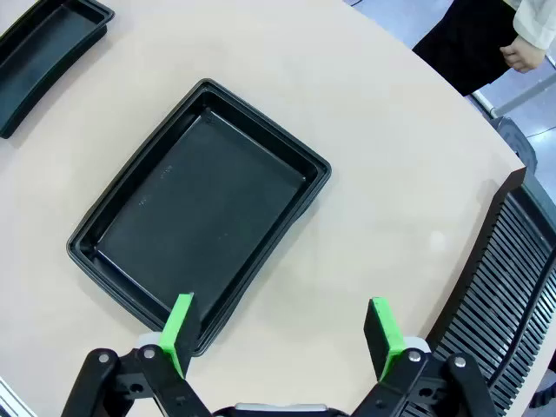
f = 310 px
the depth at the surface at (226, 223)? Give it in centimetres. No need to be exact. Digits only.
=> 26
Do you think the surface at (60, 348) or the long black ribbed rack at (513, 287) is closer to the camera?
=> surface at (60, 348)
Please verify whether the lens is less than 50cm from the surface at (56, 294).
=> Yep.
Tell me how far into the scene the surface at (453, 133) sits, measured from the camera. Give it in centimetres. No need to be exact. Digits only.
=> 32
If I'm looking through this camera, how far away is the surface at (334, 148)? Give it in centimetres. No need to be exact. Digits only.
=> 29
